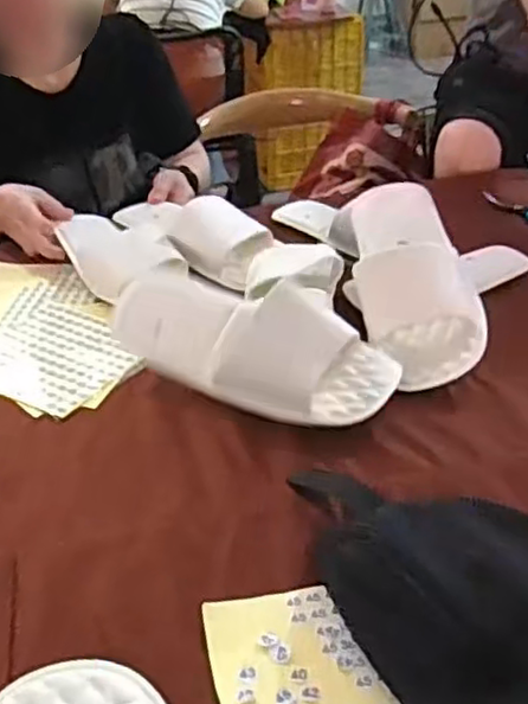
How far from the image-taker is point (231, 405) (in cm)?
72.9

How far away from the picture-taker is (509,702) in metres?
0.444

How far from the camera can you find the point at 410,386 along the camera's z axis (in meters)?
0.729

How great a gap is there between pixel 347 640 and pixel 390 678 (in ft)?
0.136

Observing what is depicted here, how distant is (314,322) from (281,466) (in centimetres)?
12.6

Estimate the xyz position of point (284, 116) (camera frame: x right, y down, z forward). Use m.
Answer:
(0.043, -0.483, 1.606)

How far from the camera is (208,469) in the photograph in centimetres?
66.8

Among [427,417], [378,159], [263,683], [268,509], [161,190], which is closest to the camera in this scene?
[263,683]

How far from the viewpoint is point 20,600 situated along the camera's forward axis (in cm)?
56.1

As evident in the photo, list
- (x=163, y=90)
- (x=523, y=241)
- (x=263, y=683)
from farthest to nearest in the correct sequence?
(x=163, y=90), (x=523, y=241), (x=263, y=683)

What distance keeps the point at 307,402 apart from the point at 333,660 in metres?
0.232

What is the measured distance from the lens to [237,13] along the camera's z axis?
100.30 inches

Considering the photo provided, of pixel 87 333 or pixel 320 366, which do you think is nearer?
pixel 320 366

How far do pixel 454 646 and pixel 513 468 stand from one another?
0.221 m

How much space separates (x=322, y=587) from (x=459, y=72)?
113.1cm

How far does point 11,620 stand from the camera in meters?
0.548

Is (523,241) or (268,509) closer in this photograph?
(268,509)

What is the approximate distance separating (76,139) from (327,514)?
869 millimetres

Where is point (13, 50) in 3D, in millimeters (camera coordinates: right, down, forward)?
(-386, -464, 1199)

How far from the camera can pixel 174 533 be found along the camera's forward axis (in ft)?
1.996

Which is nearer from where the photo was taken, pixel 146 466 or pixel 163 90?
pixel 146 466

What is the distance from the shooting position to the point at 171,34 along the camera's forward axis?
2.253 meters

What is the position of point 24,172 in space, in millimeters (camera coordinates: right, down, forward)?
(-389, -291, 1265)
